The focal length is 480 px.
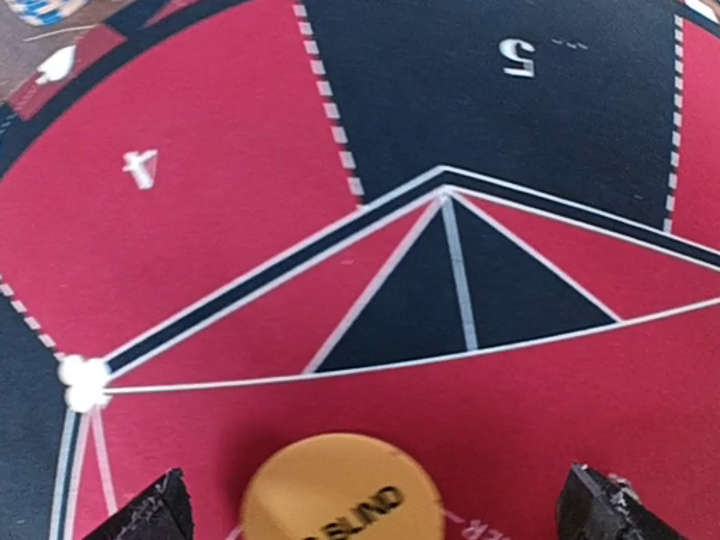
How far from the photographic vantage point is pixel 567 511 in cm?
9.1

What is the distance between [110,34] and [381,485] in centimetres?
15.9

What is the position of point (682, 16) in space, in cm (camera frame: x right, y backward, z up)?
(12.0, -13.1, 9.3)

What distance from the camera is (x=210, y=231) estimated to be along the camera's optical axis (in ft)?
0.39

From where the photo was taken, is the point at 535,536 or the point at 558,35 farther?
the point at 558,35

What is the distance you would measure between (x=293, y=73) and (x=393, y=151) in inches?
1.47

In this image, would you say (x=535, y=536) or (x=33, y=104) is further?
(x=33, y=104)

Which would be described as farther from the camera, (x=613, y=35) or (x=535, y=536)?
(x=613, y=35)

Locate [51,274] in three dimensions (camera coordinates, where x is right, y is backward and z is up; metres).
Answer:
(-0.089, -0.118, -0.002)

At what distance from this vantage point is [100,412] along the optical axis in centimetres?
11.2

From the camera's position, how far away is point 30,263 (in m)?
0.12

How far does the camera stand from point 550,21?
0.13m

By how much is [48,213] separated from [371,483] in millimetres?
118

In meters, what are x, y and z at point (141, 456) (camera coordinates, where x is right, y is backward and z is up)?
(-0.057, -0.110, -0.049)

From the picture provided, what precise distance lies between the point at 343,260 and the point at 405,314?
20mm

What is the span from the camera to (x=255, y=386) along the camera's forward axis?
113mm

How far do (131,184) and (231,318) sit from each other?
0.159ft

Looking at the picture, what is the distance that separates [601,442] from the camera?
0.358 feet

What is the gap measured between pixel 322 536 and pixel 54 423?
0.08 m

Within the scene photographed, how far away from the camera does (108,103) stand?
4.99 inches

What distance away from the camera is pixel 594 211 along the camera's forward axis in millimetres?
119
